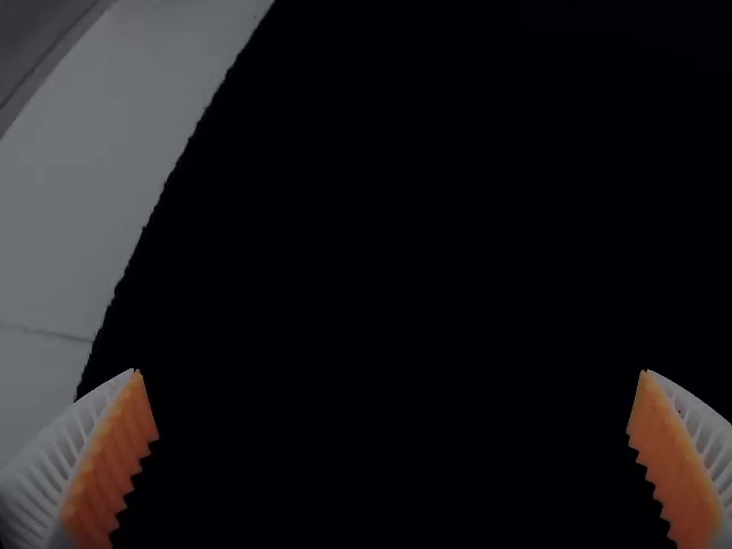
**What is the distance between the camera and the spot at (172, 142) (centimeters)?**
The spot at (172, 142) sits about 40.0 cm away.

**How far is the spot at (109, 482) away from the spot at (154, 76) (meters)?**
Estimated: 0.437 m.

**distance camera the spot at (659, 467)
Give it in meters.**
The spot at (659, 467) sits about 0.093 m away.

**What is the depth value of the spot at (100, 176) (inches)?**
I'd say 14.9 in.

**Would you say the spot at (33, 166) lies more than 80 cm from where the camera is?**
No.

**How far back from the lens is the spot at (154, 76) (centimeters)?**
Depth: 45.4 cm.

